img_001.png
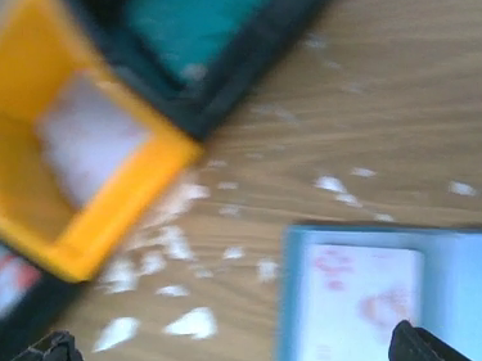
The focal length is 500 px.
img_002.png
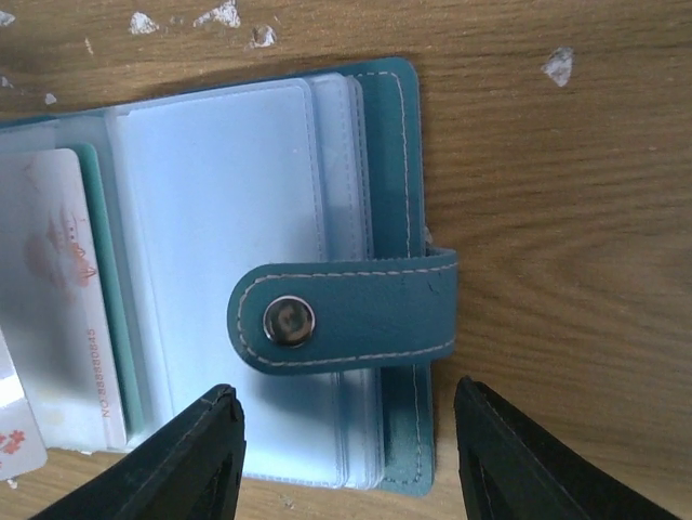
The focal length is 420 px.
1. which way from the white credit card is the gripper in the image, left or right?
right
